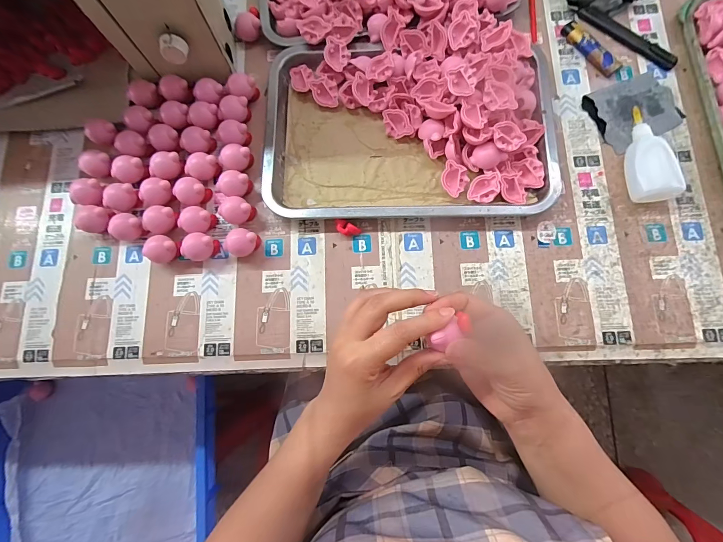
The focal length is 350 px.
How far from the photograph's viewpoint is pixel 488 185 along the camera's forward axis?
369mm

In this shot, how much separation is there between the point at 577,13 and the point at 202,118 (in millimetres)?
455

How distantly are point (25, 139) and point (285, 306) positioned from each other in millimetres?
375

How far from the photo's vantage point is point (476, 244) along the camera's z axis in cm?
37.2

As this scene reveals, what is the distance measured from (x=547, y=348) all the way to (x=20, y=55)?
25.98 inches

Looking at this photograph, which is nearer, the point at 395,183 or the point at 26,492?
the point at 395,183

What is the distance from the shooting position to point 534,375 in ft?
0.819

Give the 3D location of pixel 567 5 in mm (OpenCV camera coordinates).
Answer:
(248, -319, 418)

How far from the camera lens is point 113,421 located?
0.607 meters

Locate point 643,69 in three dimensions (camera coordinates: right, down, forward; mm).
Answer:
(325, -232, 401)

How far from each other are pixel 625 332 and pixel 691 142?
0.226 m

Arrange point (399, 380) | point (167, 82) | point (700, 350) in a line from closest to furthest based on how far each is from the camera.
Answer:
1. point (399, 380)
2. point (700, 350)
3. point (167, 82)

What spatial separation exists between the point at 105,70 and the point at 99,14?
0.348ft

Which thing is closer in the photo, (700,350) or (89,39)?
(700,350)

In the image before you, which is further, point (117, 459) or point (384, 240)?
point (117, 459)

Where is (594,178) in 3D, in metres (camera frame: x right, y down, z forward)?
(0.253, -0.101, 0.378)

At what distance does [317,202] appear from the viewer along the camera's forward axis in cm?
38.6

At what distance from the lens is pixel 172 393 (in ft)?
1.970

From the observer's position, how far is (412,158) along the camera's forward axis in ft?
1.284

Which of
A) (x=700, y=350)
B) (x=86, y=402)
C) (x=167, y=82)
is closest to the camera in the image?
(x=700, y=350)

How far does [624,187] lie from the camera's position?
37.1 centimetres

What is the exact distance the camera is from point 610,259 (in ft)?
1.185

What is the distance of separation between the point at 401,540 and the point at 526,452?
0.127 metres
